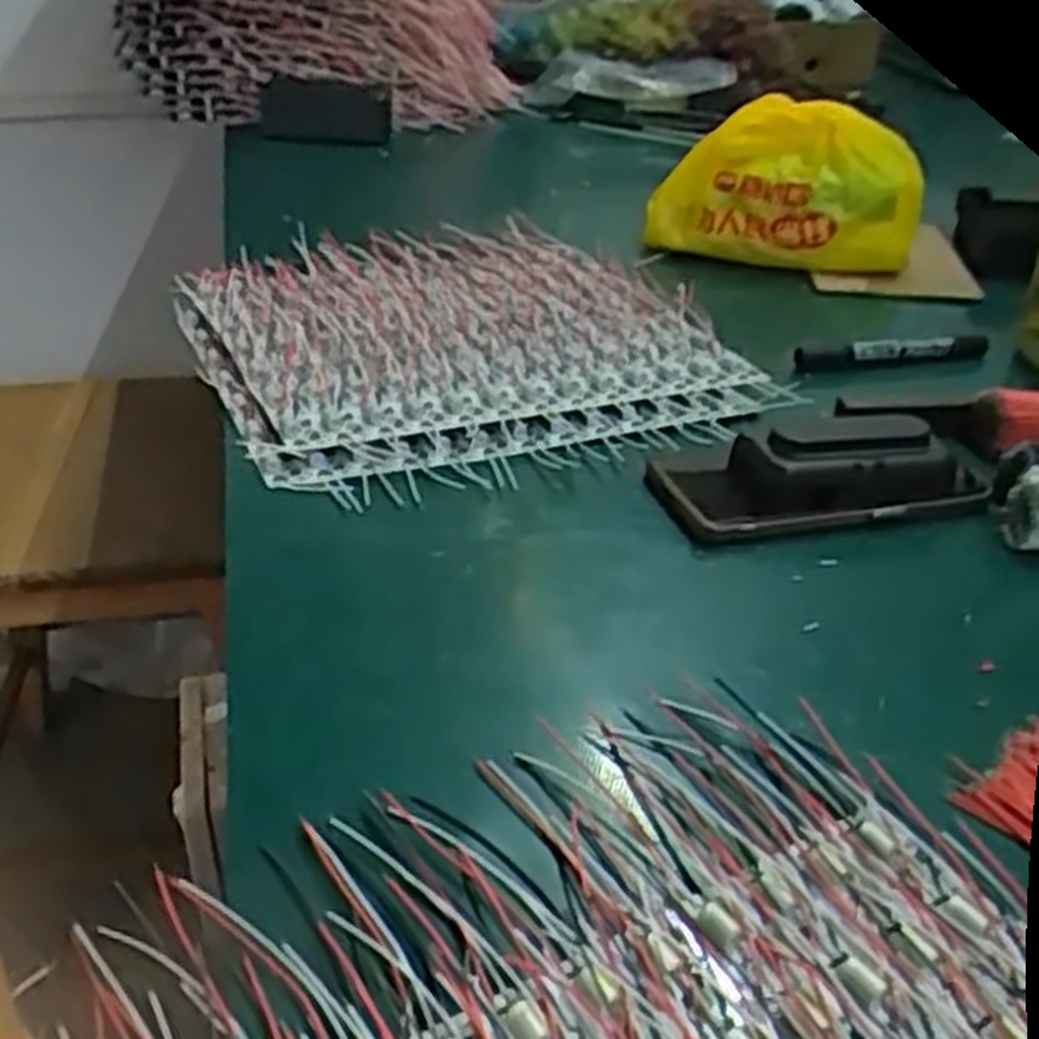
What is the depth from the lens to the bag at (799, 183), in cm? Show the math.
Edge pixels: (651, 192), (920, 225)
True size across the view ≈ 20.9 cm
Size in pixels = √((920 - 651)² + (225 - 192)²) = 271 px
Focal length ≈ 1110 px
Depth = focal length × true size / size in pixels = 1110 × 20.9 / 271 = 85.6 cm
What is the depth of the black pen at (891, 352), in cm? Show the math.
Edge pixels: (794, 361), (989, 344)
True size across the view ≈ 12.7 cm
Size in pixels = √((989 - 794)² + (361 - 344)²) = 196 px
Depth = focal length × true size / size in pixels = 1110 × 12.7 / 196 = 71.9 cm
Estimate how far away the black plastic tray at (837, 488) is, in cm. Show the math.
Edge pixels: (652, 494), (963, 454)
True size across the view ≈ 15.7 cm
Size in pixels = √((963 - 652)² + (494 - 454)²) = 314 px
Depth = focal length × true size / size in pixels = 1110 × 15.7 / 314 = 55.5 cm
